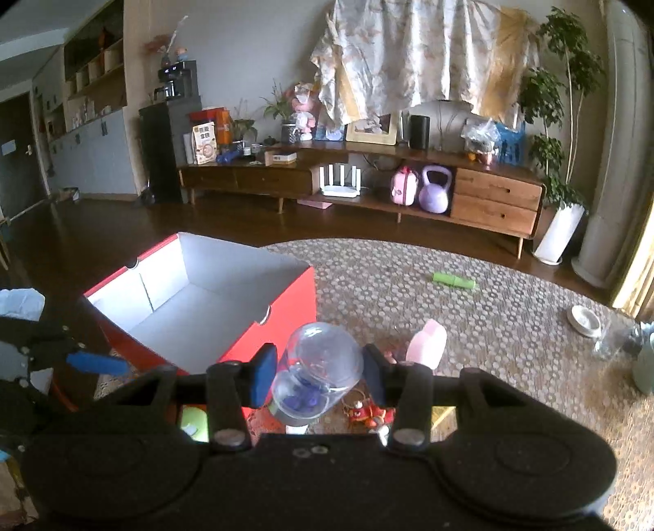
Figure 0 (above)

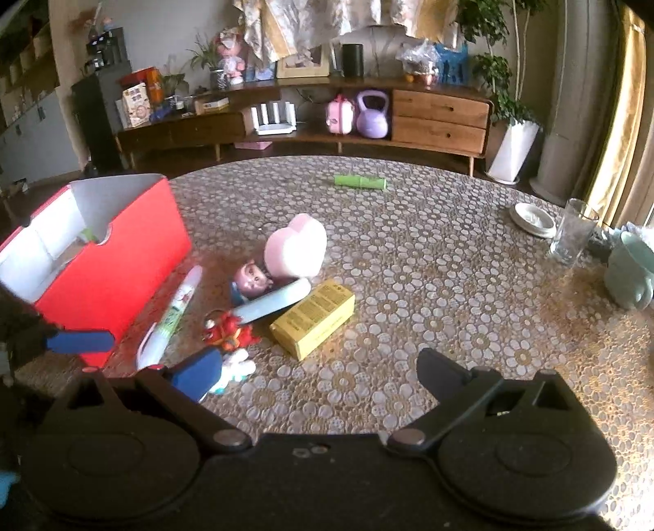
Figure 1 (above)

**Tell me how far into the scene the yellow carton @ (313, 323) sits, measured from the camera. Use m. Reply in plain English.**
Approximately 0.24 m.

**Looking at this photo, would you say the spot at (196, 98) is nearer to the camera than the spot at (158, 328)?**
No.

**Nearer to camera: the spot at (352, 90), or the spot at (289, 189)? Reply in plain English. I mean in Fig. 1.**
I'd say the spot at (289, 189).

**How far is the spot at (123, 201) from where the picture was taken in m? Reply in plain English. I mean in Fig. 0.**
2.65 m, roughly.

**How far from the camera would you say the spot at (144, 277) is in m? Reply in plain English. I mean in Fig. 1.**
Approximately 0.30 m.

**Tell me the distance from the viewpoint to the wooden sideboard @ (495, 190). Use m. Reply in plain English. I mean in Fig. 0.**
Estimated at 1.37 m.

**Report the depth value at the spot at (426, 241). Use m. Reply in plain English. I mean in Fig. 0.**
About 1.69 m from the camera.

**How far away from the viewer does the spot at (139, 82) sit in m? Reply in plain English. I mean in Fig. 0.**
Close to 2.00 m.

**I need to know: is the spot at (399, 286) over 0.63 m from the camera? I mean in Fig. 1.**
No.

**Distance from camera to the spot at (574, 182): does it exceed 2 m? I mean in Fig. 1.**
No.

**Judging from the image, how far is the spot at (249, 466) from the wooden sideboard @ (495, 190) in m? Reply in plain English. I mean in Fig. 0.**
I get 1.69 m.

